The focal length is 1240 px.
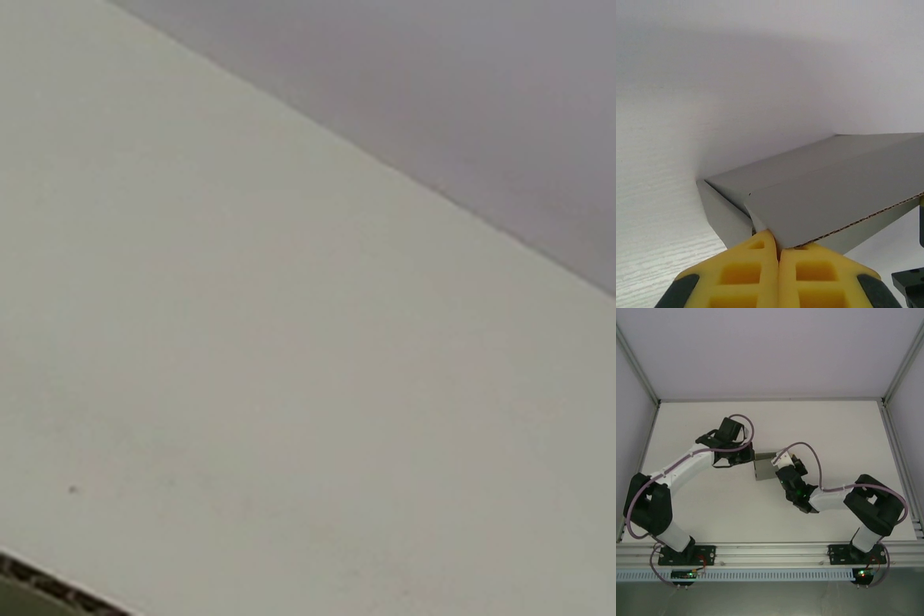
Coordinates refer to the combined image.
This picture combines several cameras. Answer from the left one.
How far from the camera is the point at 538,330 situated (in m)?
0.457

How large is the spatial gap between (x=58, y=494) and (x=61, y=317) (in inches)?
2.44

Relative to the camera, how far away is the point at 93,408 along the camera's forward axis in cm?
30.3

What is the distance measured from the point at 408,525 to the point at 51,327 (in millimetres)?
109

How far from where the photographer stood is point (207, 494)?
0.301m

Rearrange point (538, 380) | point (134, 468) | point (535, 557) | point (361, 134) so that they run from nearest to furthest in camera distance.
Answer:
point (134, 468) → point (535, 557) → point (538, 380) → point (361, 134)

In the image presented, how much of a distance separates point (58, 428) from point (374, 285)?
154mm

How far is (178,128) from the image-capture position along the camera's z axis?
43.0 cm

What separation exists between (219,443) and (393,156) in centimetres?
23.7

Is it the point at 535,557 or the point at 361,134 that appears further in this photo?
the point at 361,134

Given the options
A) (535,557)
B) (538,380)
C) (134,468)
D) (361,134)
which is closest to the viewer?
(134,468)

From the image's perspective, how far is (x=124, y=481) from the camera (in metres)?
0.290

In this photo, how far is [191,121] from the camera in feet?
1.438

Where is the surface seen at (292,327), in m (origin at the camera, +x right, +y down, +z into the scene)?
(-0.005, 0.006, 0.375)

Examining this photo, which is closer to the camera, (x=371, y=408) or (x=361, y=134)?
(x=371, y=408)

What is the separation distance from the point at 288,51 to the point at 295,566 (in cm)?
26.9

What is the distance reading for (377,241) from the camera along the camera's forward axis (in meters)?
0.443

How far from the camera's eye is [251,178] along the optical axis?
43.1cm

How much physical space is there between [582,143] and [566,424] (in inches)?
5.70

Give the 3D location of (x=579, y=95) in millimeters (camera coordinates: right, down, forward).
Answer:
(107, -83, 503)

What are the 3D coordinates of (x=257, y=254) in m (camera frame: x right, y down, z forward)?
(-0.016, -0.016, 0.396)

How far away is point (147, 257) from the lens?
0.363 m

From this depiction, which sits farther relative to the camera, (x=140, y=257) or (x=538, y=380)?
(x=538, y=380)
